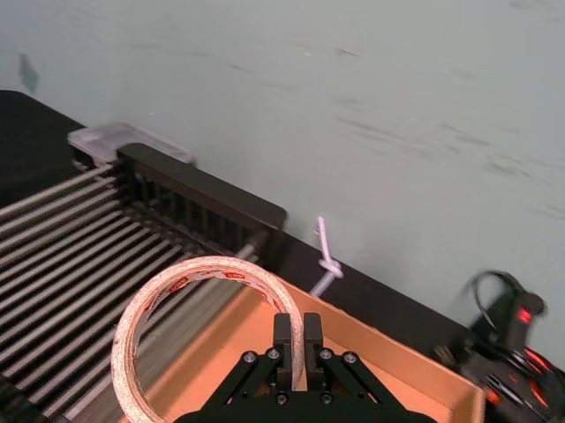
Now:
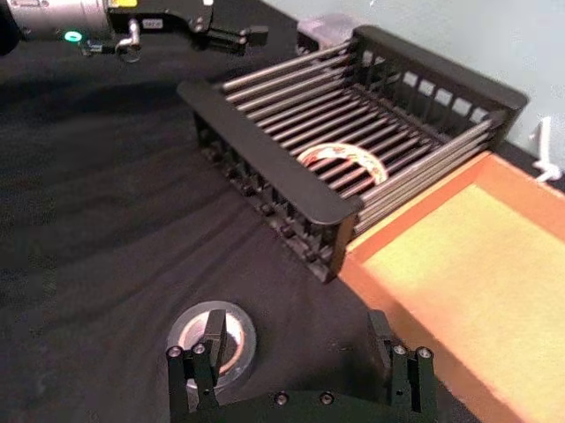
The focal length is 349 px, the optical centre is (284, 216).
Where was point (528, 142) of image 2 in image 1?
[313, 239]
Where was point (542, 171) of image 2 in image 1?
[327, 270]
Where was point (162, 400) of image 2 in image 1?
out of view
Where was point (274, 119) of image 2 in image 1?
[23, 264]
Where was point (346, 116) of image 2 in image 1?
[122, 244]
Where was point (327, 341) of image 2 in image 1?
out of view
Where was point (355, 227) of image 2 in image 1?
out of view
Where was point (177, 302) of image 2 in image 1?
out of view
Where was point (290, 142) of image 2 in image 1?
[40, 295]
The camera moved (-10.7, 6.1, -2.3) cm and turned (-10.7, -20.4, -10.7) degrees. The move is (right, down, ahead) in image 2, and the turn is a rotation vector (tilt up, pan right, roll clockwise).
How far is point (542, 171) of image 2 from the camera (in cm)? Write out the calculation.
In image 1: (327, 270)
Lens distortion: small
With the camera's turn undone = (327, 270) rotated by (10.7, 20.4, 10.7) degrees = (457, 227)
Disparity in x = 457 - 542 = -85 px
Pixels from centre = 457 - 284 = 173 px
Depth = (focal length × move right - pixels from centre × move ahead) / disparity = (349 × (-10.7) - 173 × (-2.3)) / (-85) = (-3734.3 - (-397.9)) / (-85) = -3336.4 / (-85) = 39.3 cm
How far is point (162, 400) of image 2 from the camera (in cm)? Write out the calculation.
In image 1: out of view, so can't triangulate
Depth ≈ 22.9 cm
